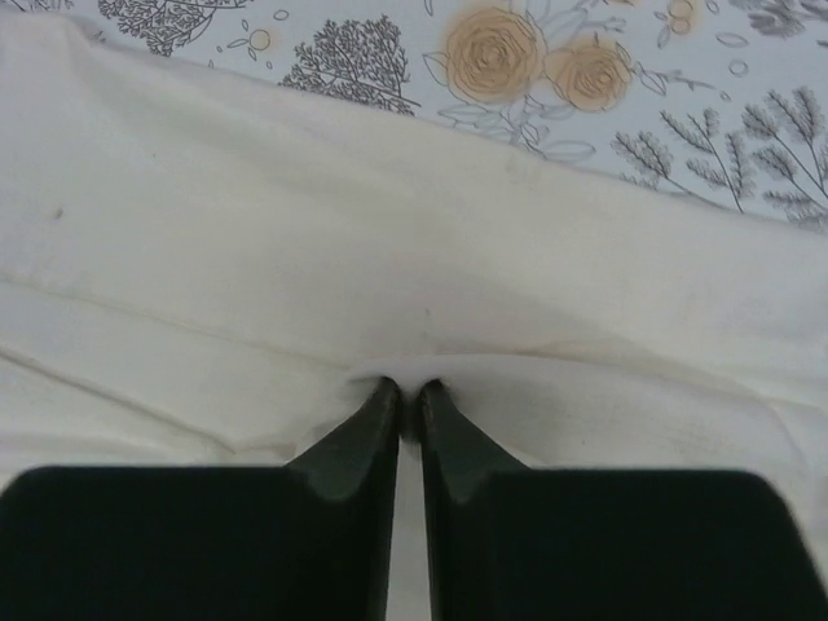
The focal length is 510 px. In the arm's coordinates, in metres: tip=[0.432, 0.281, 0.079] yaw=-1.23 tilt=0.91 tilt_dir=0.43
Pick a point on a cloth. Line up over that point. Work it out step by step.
Cloth: pixel (228, 245)
Going straight down, the gripper lands at: (428, 367)
Gap right in the picture ≈ -0.085 m
Gap up in the picture ≈ 0.051 m
Picture right, in the arm's axes = (cos(yaw), sin(yaw)) = (cos(-1.23), sin(-1.23)) = (0.334, -0.942)
Picture up, in the arm's axes = (-sin(yaw), cos(yaw)) = (0.942, 0.334)
Move = gap right × picture right + gap up × picture up = -0.085 × (0.334, -0.942) + 0.051 × (0.942, 0.334) = (0.020, 0.097) m
Goal = tip + move = (0.432, 0.281) + (0.020, 0.097) = (0.452, 0.378) m
Distance to move = √(0.020² + 0.097²) = 0.099 m
Lined up to begin with (within 0.02 m)? 0.099 ≥ 0.02, so no
